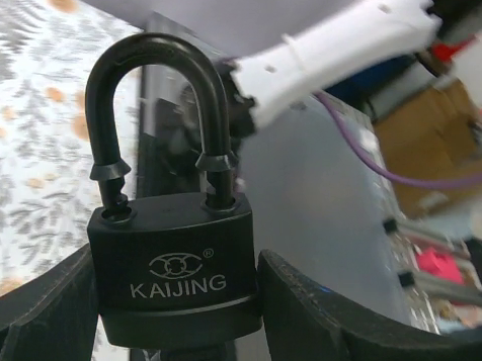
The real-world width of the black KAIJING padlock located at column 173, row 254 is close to 4.1 centimeters.
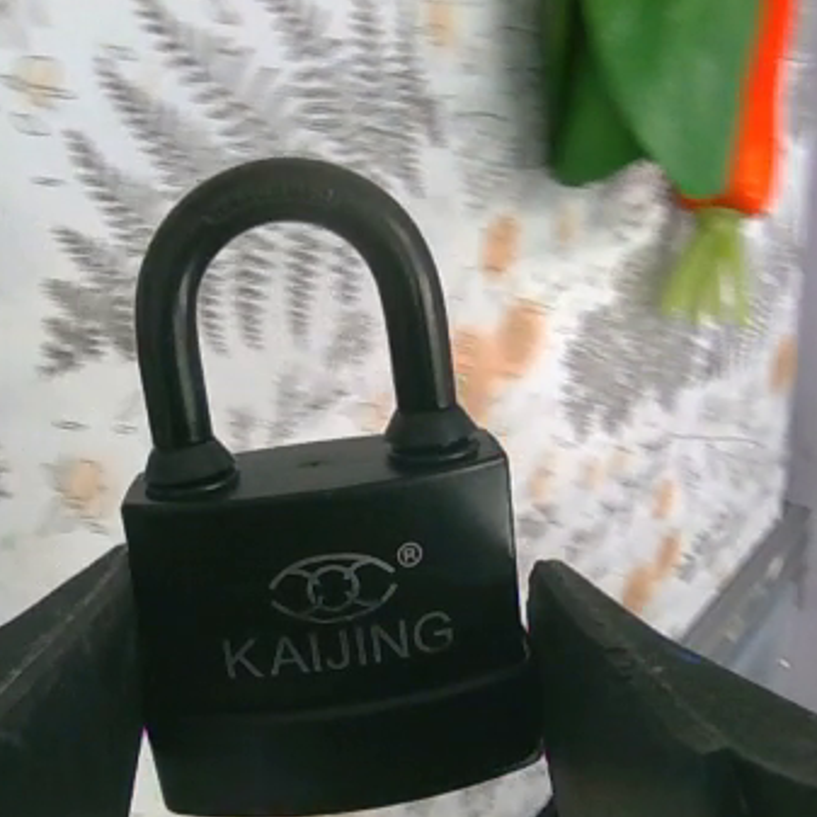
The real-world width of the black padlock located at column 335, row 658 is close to 5.0 centimeters.
